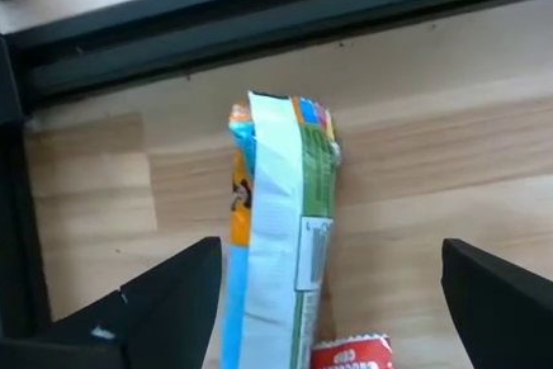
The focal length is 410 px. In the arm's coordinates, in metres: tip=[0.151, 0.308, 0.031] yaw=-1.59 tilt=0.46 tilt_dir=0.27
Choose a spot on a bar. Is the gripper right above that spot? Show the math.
Bar: at (279, 250)
Spot straight below the gripper: (336, 249)
Gap right in the picture ≈ -0.013 m
Gap up in the picture ≈ 0.002 m
Picture right, in the arm's axes = (cos(yaw), sin(yaw)) = (cos(-1.59), sin(-1.59)) = (-0.019, -1.000)
Picture up, in the arm's axes = (-sin(yaw), cos(yaw)) = (1.000, -0.019)
Move = gap right * picture right + gap up * picture up = -0.013 * (-0.019, -1.000) + 0.002 * (1.000, -0.019) = (0.002, 0.013) m
Target = tip + move = (0.151, 0.308) + (0.002, 0.013) = (0.153, 0.321) m
Distance to move = sqrt(0.002^2 + 0.013^2) = 0.013 m
Lined up (within 0.02 m)? 0.013 < 0.02, so yes
